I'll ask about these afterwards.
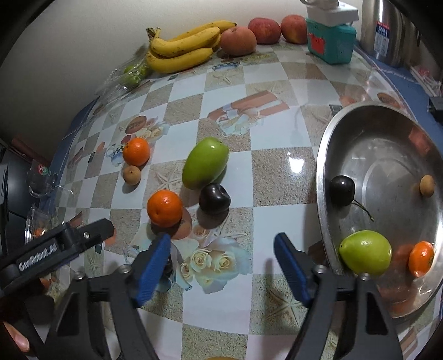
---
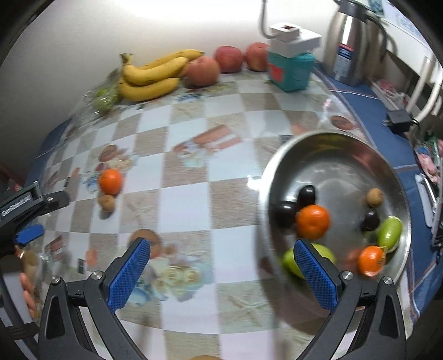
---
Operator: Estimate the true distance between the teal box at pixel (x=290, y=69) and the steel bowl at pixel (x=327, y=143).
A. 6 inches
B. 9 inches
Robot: A
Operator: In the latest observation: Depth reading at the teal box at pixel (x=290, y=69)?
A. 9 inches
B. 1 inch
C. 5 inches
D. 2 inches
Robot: A
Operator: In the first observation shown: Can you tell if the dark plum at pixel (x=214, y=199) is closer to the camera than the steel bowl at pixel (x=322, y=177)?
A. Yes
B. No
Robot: B
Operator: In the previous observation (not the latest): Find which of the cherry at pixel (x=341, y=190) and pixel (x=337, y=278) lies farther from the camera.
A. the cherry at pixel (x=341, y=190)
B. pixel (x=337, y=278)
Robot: A
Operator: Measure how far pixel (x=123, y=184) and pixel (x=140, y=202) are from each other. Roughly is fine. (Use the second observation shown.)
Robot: 2 inches.
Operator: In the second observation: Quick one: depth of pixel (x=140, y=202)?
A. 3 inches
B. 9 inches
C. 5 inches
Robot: B
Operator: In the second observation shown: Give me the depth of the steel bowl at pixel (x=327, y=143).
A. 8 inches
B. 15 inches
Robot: A
